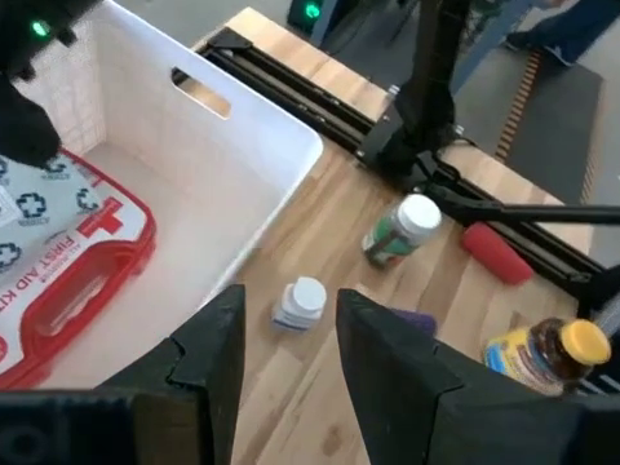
- what length is the bottle at pixel column 404, row 227
Give it in m. Just the number.
= 0.120
- How wide do my fingers need to spread to hold the bottle at pixel column 404, row 227 (m)? Just the number.
= 0.055
